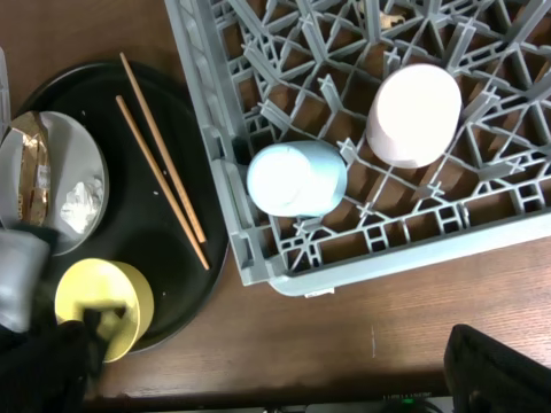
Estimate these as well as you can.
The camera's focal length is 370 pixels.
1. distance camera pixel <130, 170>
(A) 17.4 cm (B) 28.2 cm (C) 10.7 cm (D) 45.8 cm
(D)
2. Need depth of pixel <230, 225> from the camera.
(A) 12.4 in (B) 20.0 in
(A)
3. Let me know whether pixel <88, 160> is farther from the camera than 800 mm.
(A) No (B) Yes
(A)
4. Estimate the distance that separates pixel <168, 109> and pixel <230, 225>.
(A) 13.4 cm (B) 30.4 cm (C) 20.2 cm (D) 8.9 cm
(C)
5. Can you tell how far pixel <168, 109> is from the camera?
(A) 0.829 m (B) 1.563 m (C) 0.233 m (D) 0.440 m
(D)
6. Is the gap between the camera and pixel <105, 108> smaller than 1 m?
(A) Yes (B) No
(A)
